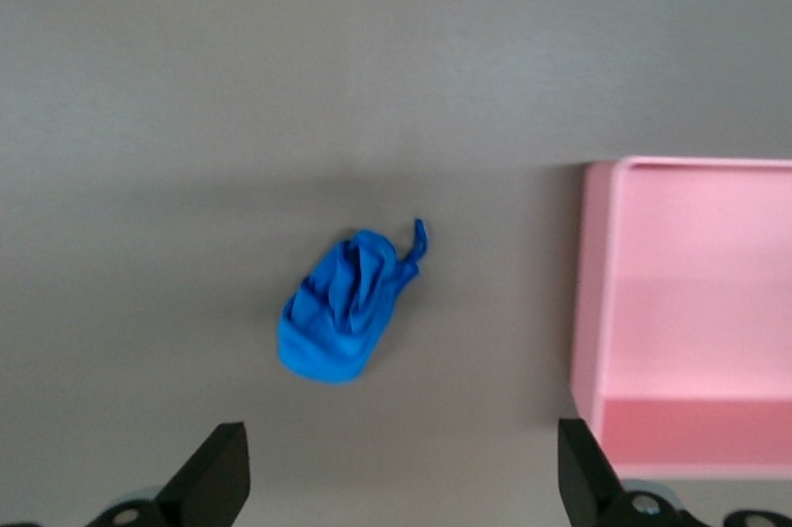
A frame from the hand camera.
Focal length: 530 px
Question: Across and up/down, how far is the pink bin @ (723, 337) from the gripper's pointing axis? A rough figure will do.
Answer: It's 27 cm to the right and 7 cm down in the gripper's frame.

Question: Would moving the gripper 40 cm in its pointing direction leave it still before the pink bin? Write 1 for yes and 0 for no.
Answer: 0

